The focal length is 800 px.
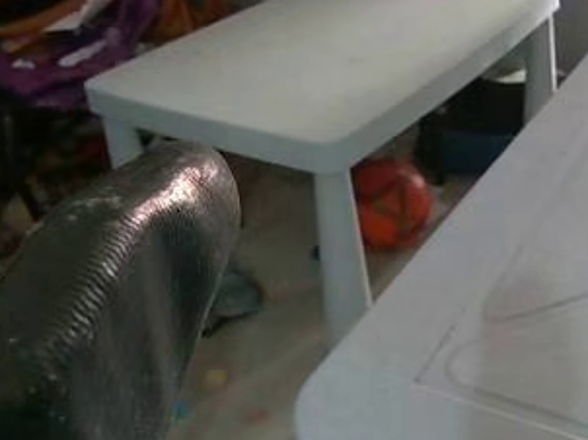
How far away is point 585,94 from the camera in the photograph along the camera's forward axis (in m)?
0.347

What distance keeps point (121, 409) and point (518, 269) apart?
0.620ft

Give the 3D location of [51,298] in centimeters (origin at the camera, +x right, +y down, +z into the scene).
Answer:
(-1.9, 0.6, 6.9)

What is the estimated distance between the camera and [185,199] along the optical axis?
0.299 ft

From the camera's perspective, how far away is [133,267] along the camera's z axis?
7.7 cm

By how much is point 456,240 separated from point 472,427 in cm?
8.0

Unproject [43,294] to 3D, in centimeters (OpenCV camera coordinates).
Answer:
(-2.0, 0.6, 7.0)

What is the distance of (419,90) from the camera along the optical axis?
40.52 inches

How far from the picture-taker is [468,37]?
3.834ft

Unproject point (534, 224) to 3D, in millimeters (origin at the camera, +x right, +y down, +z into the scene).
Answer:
(81, 2, 261)

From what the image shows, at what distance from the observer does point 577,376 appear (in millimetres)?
201

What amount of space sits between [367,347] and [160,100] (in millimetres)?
923

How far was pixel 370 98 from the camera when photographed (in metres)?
1.016

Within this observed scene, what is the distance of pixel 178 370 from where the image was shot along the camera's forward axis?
0.088 meters

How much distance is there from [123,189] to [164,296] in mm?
12

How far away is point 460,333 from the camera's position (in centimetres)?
22.3
